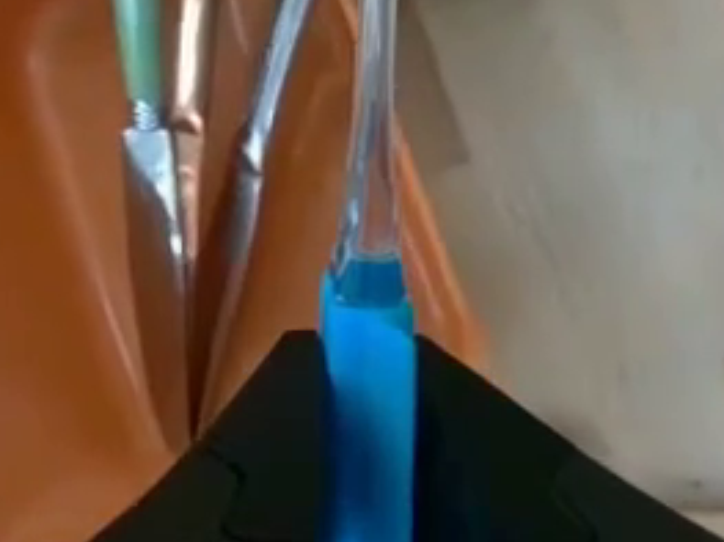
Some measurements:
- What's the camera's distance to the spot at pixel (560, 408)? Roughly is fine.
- The camera is 28 cm from the spot at pixel (560, 408).
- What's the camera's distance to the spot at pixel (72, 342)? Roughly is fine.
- The camera is 29 cm from the spot at pixel (72, 342).
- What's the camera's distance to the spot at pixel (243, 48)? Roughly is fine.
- The camera is 26 cm from the spot at pixel (243, 48).
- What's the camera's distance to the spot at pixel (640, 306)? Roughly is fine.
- The camera is 28 cm from the spot at pixel (640, 306).
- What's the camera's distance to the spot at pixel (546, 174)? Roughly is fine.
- The camera is 28 cm from the spot at pixel (546, 174).
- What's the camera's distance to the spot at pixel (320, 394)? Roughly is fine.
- The camera is 9 cm from the spot at pixel (320, 394).
